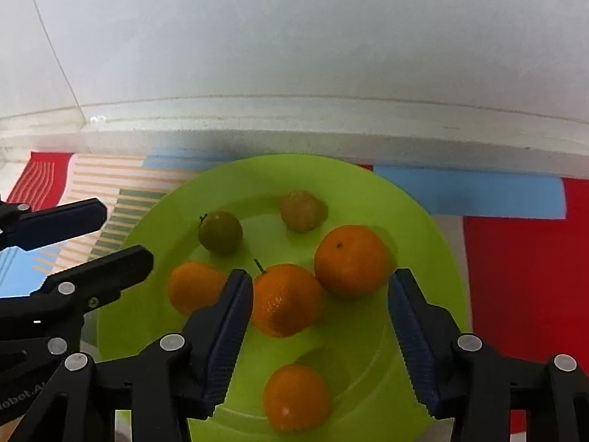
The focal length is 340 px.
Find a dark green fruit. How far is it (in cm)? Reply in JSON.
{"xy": [220, 231], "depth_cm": 20.1}
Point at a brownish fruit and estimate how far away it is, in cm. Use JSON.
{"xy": [301, 210], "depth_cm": 21.1}
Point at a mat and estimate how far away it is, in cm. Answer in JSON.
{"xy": [564, 276], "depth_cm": 18.4}
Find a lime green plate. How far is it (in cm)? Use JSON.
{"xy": [426, 258], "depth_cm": 18.9}
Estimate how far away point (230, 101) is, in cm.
24.2
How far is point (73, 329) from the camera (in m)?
0.085
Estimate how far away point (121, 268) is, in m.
0.121
